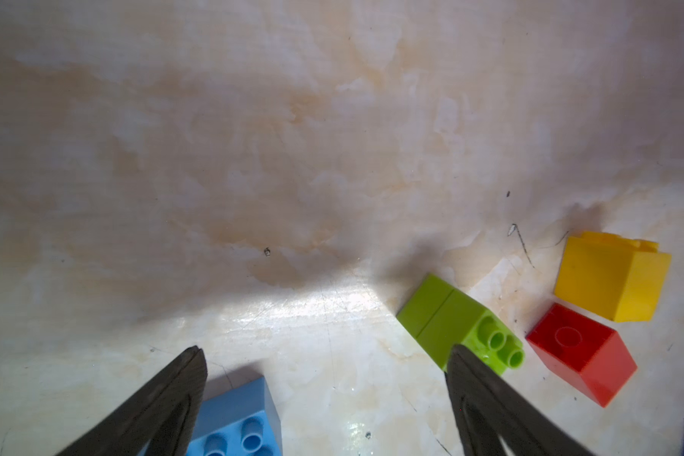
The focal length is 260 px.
Tell me the along-axis distance from the gripper's tips to the yellow brick at (610, 276). Answer in mm. 53 mm.
Camera-to-red brick at (581, 355) range (mm)? 149 mm.
By how much, and which way, is the red brick at (581, 355) off to the side of the gripper (mm)? Right 152 mm.
